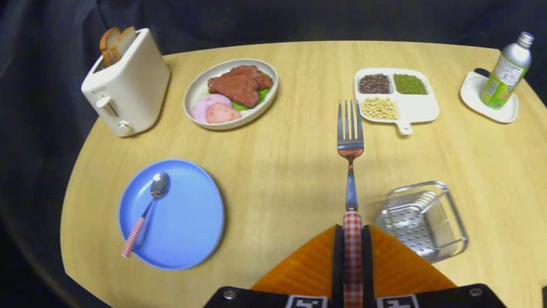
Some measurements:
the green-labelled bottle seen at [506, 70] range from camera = 280 mm
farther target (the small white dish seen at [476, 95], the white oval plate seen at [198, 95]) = the white oval plate
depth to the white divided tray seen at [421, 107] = 380 mm
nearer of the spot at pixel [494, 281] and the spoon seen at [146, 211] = the spot at pixel [494, 281]
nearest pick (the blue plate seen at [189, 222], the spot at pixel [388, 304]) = the spot at pixel [388, 304]
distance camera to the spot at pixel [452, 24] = 495 mm
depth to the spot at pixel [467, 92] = 379 mm
